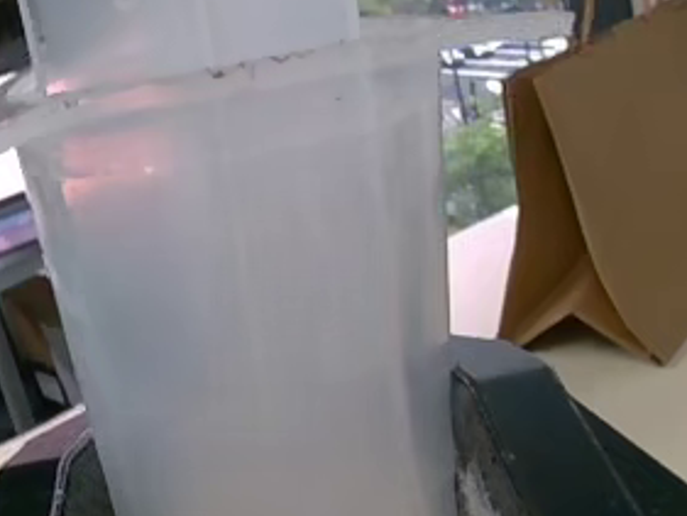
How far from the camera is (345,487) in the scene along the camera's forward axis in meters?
0.079

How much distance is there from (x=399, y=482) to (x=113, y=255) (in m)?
0.031

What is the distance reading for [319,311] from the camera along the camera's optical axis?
0.077 meters

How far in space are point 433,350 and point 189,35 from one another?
1.30 inches

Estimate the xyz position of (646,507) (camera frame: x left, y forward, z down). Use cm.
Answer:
(-2.1, 6.9, 1.7)

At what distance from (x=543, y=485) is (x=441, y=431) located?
0.016 meters

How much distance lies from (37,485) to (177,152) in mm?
29

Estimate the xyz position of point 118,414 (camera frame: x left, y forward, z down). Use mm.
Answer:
(19, 79, 13)

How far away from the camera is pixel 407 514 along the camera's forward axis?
8.3 cm

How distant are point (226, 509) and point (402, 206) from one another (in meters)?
0.028

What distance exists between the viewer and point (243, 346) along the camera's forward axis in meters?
0.076

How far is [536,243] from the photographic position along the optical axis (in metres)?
0.510

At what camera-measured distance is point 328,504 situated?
0.079 m

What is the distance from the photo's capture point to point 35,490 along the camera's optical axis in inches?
2.94

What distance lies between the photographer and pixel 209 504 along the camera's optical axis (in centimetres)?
7.8

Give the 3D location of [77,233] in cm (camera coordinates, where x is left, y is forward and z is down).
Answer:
(2.1, 7.6, -0.2)

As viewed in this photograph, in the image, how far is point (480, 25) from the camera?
82 mm
